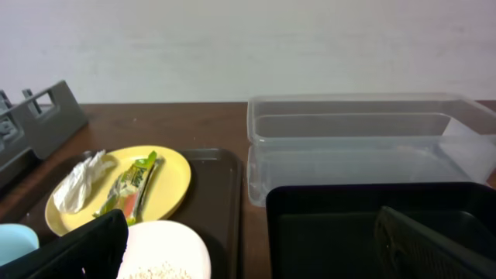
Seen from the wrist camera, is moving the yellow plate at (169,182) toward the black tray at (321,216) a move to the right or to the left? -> right
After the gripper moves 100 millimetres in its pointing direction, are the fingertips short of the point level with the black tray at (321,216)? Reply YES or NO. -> YES
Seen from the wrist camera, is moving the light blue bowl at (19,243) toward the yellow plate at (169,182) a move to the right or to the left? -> right
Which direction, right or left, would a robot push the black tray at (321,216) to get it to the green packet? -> left
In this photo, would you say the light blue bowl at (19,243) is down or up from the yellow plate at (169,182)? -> down
